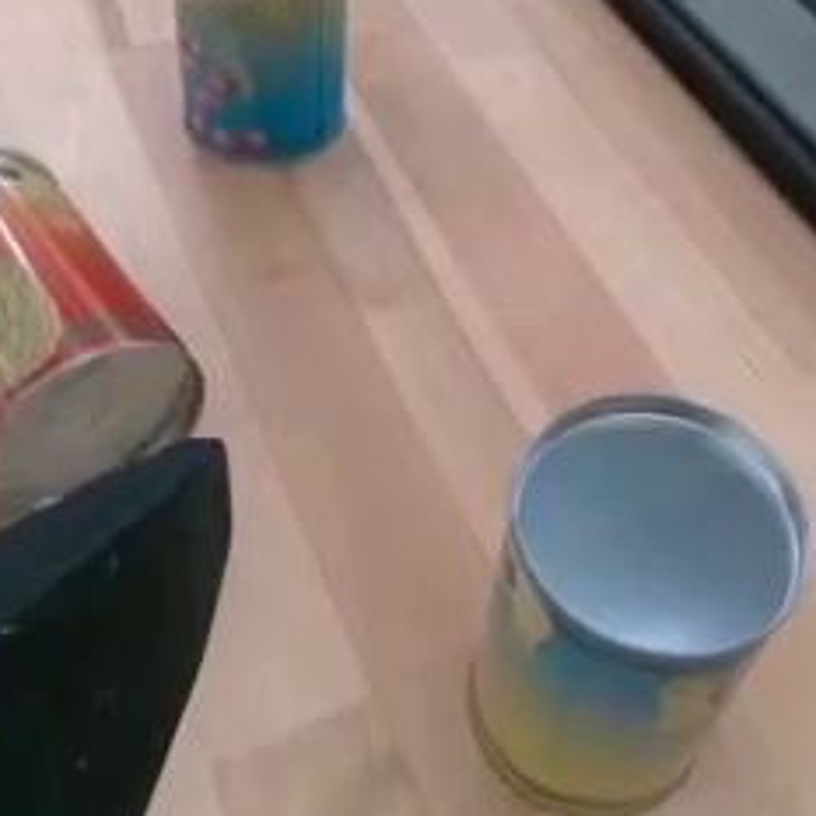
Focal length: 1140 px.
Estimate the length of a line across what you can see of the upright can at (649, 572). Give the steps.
Actual size ≈ 11.2 cm
Edges: (596, 813), (688, 399)
Apparent size = √((688 − 596)² + (813 − 399)²) = 424 px
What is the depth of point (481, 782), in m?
0.302
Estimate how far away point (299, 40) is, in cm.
41.9
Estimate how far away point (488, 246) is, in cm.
44.1
